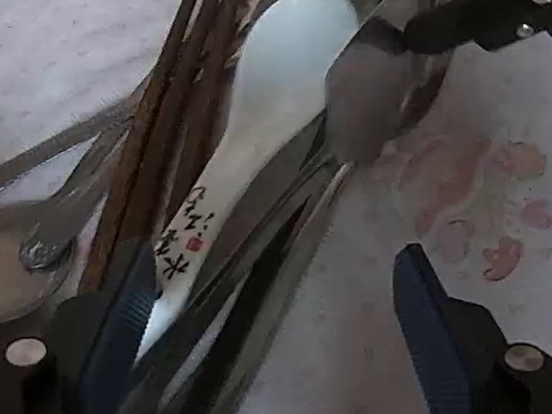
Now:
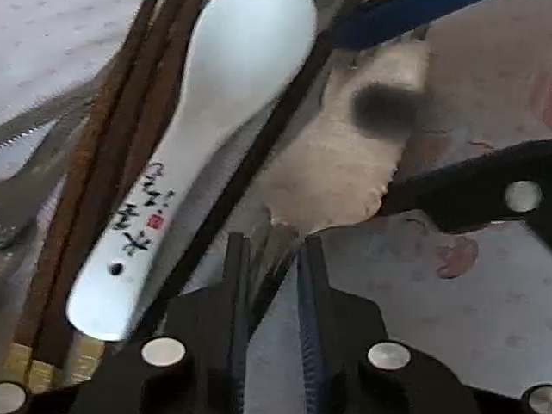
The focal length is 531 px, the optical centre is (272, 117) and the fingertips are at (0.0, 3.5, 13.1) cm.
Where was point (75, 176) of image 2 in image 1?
[116, 193]
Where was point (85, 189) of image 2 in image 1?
[127, 206]
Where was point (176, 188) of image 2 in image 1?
[217, 209]
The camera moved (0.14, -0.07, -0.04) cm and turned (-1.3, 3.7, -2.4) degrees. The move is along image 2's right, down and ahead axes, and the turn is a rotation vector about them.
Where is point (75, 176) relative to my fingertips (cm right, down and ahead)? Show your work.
Same point in image 1: (116, 193)
Lens distortion: small
With the camera's turn undone = (116, 193) rotated by (1.3, -3.7, 2.4) degrees = (76, 175)
Disparity in x = 76 - 75 = 1 px, too small to triangulate
Estimated depth ≈ 14.9 cm
Right of the camera ≈ -5.9 cm
Down from the camera ≈ 1.8 cm
Offset = (right, down, depth) - fingertips = (-5.9, 1.8, 14.9) - (0.0, 3.5, 13.1) = (-5.9, -1.7, 1.8) cm
Between the fingers? no
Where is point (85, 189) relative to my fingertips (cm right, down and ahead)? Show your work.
Same point in image 1: (127, 206)
Lens distortion: small
With the camera's turn undone = (127, 206) rotated by (1.3, -3.7, 2.4) degrees = (87, 188)
Disparity in x = 87 - 85 = 2 px, too small to triangulate
Estimated depth ≈ 14.8 cm
Right of the camera ≈ -5.5 cm
Down from the camera ≈ 2.1 cm
Offset = (right, down, depth) - fingertips = (-5.5, 2.1, 14.8) - (0.0, 3.5, 13.1) = (-5.5, -1.4, 1.7) cm
Between the fingers? no
